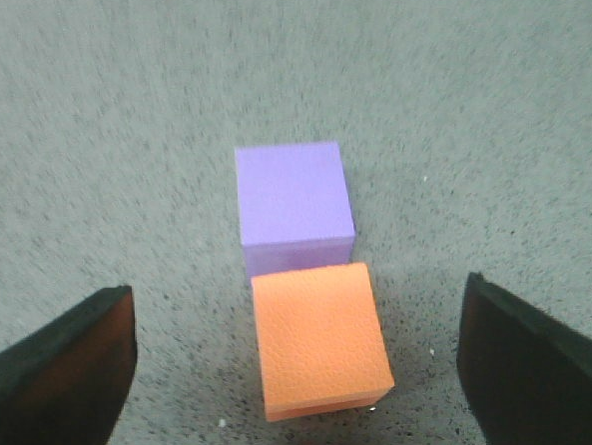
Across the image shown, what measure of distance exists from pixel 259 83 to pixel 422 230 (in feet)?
0.563

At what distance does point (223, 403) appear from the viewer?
27.4 centimetres

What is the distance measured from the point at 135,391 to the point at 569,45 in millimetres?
424

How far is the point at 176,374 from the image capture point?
0.920 feet

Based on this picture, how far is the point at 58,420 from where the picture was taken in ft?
0.250

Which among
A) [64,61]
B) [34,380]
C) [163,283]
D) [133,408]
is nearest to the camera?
[34,380]

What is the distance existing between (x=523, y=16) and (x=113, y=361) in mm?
457

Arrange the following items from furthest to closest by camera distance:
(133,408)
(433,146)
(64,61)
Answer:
1. (64,61)
2. (433,146)
3. (133,408)

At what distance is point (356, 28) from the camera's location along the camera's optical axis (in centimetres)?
41.5

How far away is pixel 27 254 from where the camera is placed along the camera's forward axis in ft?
1.021

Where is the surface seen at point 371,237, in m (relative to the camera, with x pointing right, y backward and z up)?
(0.050, -0.323, -0.010)

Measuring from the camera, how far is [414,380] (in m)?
0.282

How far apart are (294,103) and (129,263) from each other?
0.170m

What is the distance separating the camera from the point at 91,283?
0.996ft

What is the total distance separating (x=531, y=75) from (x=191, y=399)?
350mm

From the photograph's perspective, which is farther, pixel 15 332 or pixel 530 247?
pixel 530 247

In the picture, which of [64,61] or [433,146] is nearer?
[433,146]

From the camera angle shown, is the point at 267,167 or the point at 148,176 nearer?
the point at 267,167

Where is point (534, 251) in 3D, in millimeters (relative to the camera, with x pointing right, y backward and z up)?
(155, -322, -19)

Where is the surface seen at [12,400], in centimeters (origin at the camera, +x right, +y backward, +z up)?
(-3.7, -6.6, -2.3)

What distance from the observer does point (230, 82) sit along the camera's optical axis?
0.383 m

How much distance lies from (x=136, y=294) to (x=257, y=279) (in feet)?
0.326

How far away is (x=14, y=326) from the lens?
0.291m
